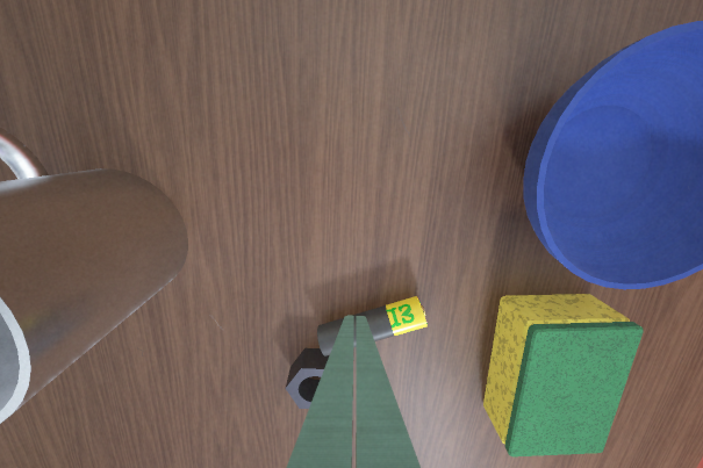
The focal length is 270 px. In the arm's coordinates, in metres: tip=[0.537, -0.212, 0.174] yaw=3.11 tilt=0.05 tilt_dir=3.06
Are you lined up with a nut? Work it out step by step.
Nut: at (302, 369)
Where the gripper would land: (349, 235)
Gap right in the image ≈ -0.029 m
Gap up in the image ≈ -0.080 m
Image right, in the arm's axes = (cos(yaw), sin(yaw)) = (cos(3.11), sin(3.11)) = (-1.000, 0.032)
Image up, in the arm's axes = (-sin(yaw), cos(yaw)) = (-0.032, -1.000)
Move = gap right · image right + gap up · image up = -0.029 · (-1.000, 0.032) + (-0.080) · (-0.032, -1.000) = (0.032, 0.079) m
Target = tip + move = (0.537, -0.212) + (0.032, 0.079) = (0.569, -0.133) m
Length of the move = √(0.032² + 0.079²) = 0.085 m
Lined up (within 0.02 m)? 0.085 ≥ 0.02, so no
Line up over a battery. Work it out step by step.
Battery: at (379, 323)
Where the gripper would land: (349, 235)
Gap right in the image ≈ 0.017 m
Gap up in the image ≈ -0.049 m
Image right, in the arm's axes = (cos(yaw), sin(yaw)) = (cos(3.11), sin(3.11)) = (-1.000, 0.032)
Image up, in the arm's axes = (-sin(yaw), cos(yaw)) = (-0.032, -1.000)
Move = gap right · image right + gap up · image up = 0.017 · (-1.000, 0.032) + (-0.049) · (-0.032, -1.000) = (-0.015, 0.050) m
Target = tip + move = (0.537, -0.212) + (-0.015, 0.050) = (0.522, -0.162) m
Length of the move = √((-0.015)² + 0.050²) = 0.052 m
Lined up before moving (within 0.02 m)? 0.052 ≥ 0.02, so no
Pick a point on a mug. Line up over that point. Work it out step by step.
Mug: at (63, 267)
Where the gripper would land: (349, 235)
Gap right in the image ≈ -0.097 m
Gap up in the image ≈ 0.015 m, after correcting for the viewing angle (in raw pixels, the point is below the landing spot)
Image right, in the arm's axes = (cos(yaw), sin(yaw)) = (cos(3.11), sin(3.11)) = (-1.000, 0.032)
Image up, in the arm's axes = (-sin(yaw), cos(yaw)) = (-0.032, -1.000)
Move = gap right · image right + gap up · image up = -0.097 · (-1.000, 0.032) + 0.015 · (-0.032, -1.000) = (0.097, -0.018) m
Target = tip + move = (0.537, -0.212) + (0.097, -0.018) = (0.634, -0.230) m
Length of the move = √(0.097² + (-0.018)²) = 0.099 m
Lined up before moving (within 0.02 m)? 0.099 ≥ 0.02, so no
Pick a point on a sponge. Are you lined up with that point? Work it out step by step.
Sponge: at (558, 373)
Where the gripper would land: (349, 235)
Gap right in the image ≈ 0.115 m
Gap up in the image ≈ -0.069 m
Image right, in the arm's axes = (cos(yaw), sin(yaw)) = (cos(3.11), sin(3.11)) = (-1.000, 0.032)
Image up, in the arm's axes = (-sin(yaw), cos(yaw)) = (-0.032, -1.000)
Move = gap right · image right + gap up · image up = 0.115 · (-1.000, 0.032) + (-0.069) · (-0.032, -1.000) = (-0.113, 0.073) m
Target = tip + move = (0.537, -0.212) + (-0.113, 0.073) = (0.424, -0.139) m
Length of the move = √((-0.113)² + 0.073²) = 0.135 m
Lined up (within 0.02 m)? 0.135 ≥ 0.02, so no
